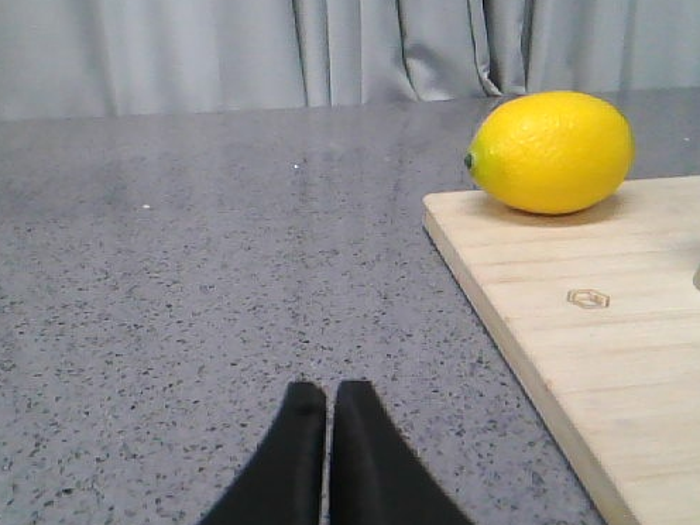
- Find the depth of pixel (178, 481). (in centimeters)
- Close to 23.4 cm.
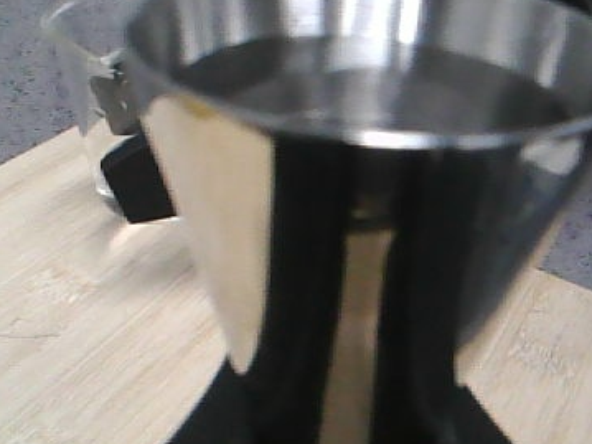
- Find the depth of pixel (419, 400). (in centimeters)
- Close to 7.8 cm.
